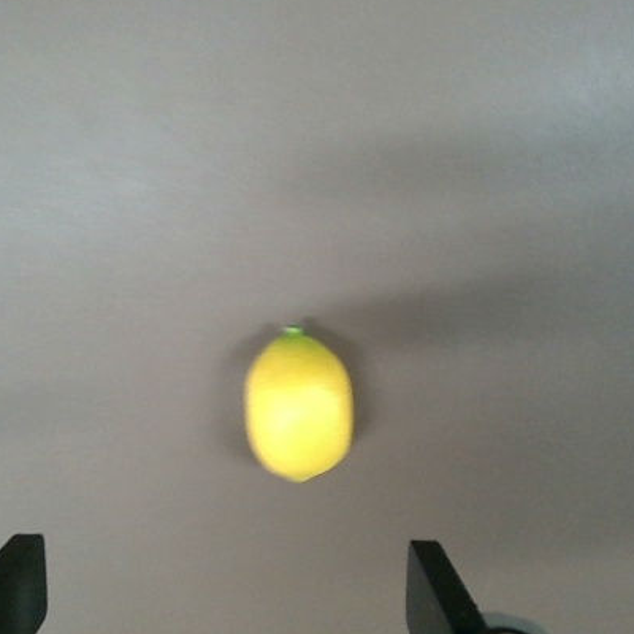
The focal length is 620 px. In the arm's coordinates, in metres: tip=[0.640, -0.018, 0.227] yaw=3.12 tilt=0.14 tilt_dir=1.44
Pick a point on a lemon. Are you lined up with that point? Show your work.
Lemon: pixel (298, 393)
Spot straight below the gripper: (254, 363)
Offset right in the picture: about 0.025 m
Offset up in the picture: about -0.011 m
Picture right, in the arm's axes = (cos(yaw), sin(yaw)) = (cos(3.12), sin(3.12)) = (-1.000, 0.022)
Picture up, in the arm's axes = (-sin(yaw), cos(yaw)) = (-0.022, -1.000)
Move = offset right * picture right + offset up * picture up = 0.025 * (-1.000, 0.022) + (-0.011) * (-0.022, -1.000) = (-0.025, 0.012) m
Target = tip + move = (0.640, -0.018) + (-0.025, 0.012) = (0.615, -0.006) m
Length of the move = sqrt((-0.025)^2 + 0.012^2) = 0.028 m
Lined up (within 0.02 m)? 0.028 >= 0.02, so no
